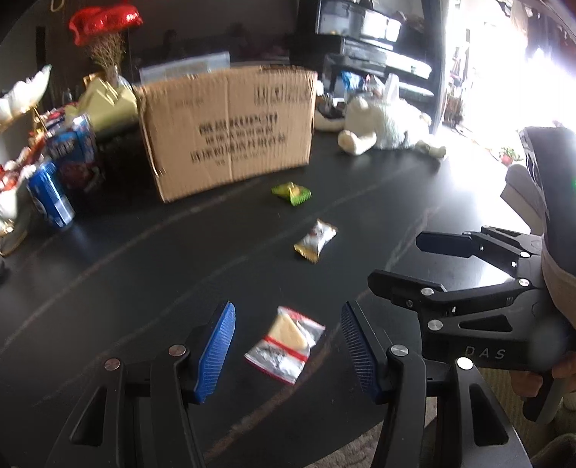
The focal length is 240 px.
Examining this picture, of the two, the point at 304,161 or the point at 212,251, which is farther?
the point at 304,161

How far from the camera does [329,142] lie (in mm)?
448

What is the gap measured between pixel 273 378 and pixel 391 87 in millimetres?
577

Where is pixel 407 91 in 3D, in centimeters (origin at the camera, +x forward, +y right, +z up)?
(146.4, 96.6, 117.3)

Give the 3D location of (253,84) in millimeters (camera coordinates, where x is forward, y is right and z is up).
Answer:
(232, -40, 176)

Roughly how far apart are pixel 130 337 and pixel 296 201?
0.794 feet

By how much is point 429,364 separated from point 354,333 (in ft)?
0.120

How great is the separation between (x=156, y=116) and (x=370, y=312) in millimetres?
298

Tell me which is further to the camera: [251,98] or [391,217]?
[391,217]

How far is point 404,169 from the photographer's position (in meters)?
0.407

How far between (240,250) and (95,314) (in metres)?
0.175

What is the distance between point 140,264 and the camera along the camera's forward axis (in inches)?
8.56

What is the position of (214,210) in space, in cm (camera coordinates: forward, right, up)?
(28.2, -9.2, 3.0)

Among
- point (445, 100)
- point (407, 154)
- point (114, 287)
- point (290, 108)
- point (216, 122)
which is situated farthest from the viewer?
point (445, 100)

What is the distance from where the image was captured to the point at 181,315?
185 millimetres

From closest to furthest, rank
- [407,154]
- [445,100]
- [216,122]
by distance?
[216,122] < [407,154] < [445,100]

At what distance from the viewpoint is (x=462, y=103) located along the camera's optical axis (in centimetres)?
232.7

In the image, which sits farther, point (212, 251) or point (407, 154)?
point (407, 154)

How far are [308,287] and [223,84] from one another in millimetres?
236

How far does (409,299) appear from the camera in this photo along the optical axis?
112 mm

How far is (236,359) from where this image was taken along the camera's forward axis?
0.164 meters

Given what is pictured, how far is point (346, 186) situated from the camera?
1.111ft

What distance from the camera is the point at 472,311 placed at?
8.4 centimetres
